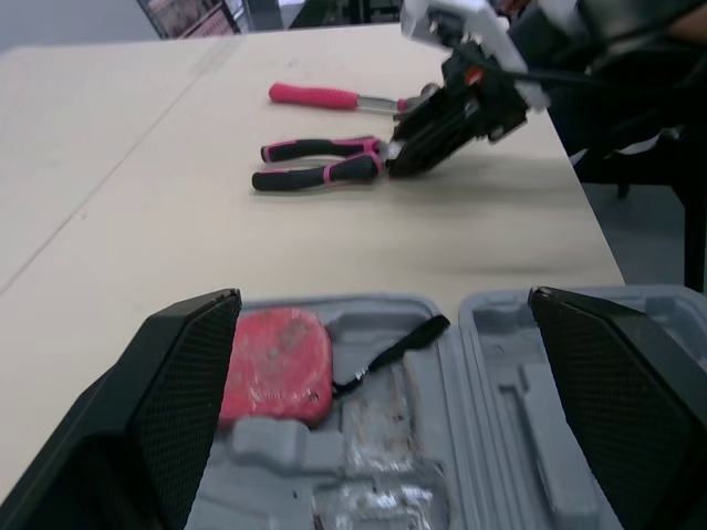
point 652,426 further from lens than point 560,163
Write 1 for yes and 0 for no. 0
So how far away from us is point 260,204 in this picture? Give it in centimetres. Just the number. 34.6
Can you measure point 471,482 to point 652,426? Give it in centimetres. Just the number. 12.3
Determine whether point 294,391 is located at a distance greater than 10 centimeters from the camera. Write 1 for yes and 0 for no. 1
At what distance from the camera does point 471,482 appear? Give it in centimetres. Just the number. 16.7
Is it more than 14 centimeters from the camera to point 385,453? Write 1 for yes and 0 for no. 1
